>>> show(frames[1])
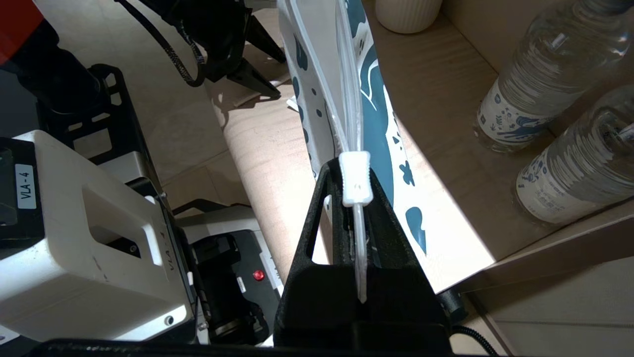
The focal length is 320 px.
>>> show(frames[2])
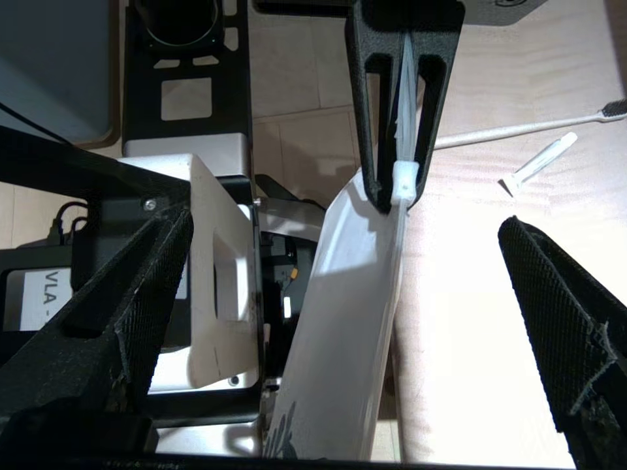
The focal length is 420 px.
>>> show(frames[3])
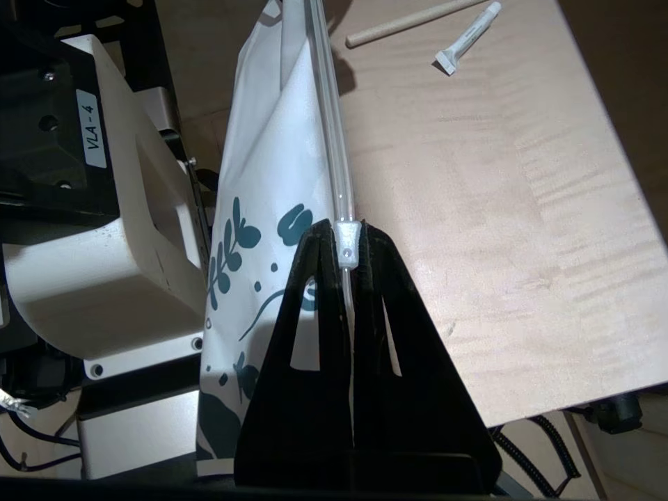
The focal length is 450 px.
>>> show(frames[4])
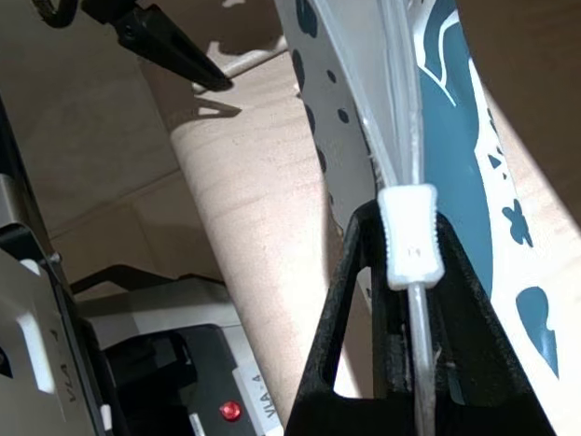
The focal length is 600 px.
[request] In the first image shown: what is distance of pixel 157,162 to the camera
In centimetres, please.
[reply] 133.4 centimetres.
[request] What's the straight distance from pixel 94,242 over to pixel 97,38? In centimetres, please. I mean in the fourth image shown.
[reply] 54.9 centimetres.
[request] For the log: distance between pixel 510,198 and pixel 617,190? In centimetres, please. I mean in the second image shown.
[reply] 8.8 centimetres.
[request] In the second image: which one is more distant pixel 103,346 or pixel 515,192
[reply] Pixel 515,192.
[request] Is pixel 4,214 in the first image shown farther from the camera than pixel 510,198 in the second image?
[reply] No.
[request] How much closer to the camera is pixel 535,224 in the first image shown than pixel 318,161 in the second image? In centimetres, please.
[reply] 86.8 centimetres.
